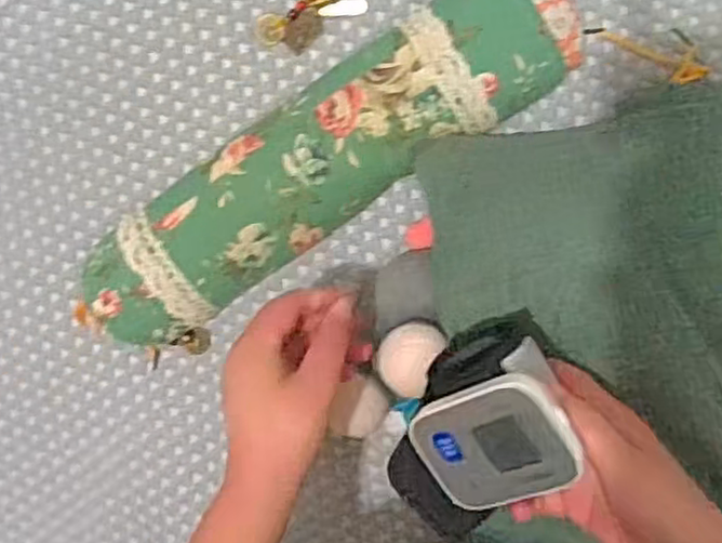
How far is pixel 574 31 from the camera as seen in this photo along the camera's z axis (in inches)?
20.11

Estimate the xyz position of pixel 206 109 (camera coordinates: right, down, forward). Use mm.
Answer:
(-124, -131, 557)

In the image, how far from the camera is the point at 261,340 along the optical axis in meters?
0.45

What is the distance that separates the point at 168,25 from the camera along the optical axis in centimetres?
53.3

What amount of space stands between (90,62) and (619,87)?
0.41m

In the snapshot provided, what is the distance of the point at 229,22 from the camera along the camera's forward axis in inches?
21.06

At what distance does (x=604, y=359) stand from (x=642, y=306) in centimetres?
4.1

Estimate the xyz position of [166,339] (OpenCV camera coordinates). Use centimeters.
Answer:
(-15.7, 5.0, 58.3)

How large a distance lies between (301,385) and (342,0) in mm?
292

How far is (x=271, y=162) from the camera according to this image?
20.95 inches

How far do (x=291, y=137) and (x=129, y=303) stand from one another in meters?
0.18

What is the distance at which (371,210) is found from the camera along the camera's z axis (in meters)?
0.59

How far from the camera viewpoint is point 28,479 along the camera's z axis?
65.3cm

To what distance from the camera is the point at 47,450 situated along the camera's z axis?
2.108ft

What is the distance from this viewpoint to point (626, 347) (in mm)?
475

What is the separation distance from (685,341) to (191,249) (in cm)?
34.4

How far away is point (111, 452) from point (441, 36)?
44.2 centimetres

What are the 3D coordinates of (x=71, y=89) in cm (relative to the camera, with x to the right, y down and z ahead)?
(-23.1, -14.6, 54.7)
